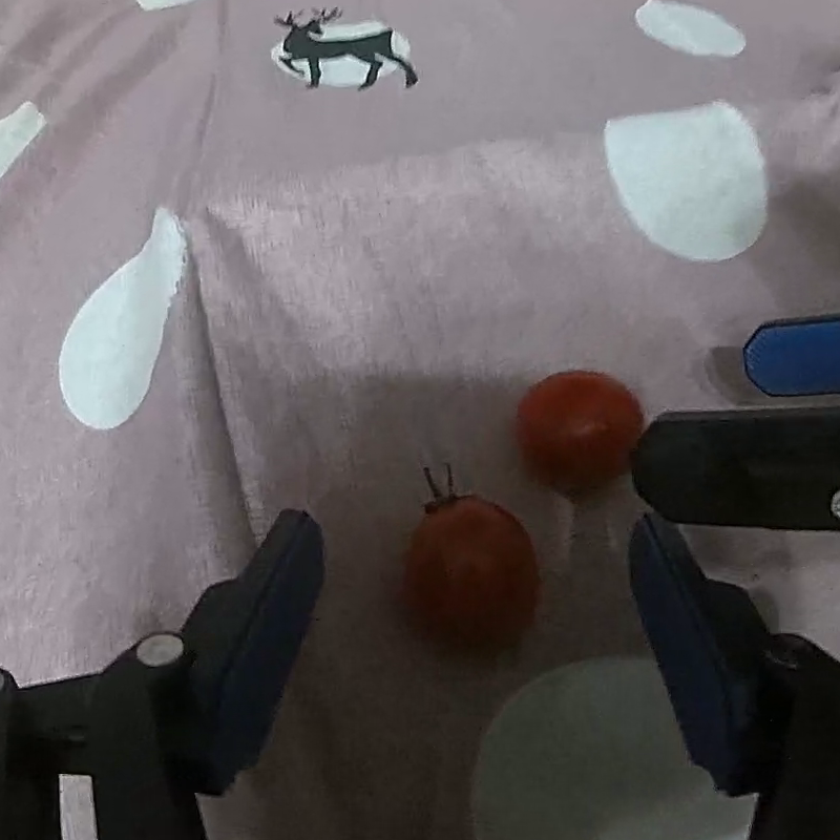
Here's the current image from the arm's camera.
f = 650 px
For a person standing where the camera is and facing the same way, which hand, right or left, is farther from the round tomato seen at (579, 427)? left
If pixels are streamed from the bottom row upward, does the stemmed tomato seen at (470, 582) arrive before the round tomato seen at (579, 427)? yes
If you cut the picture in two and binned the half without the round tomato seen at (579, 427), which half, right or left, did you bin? left
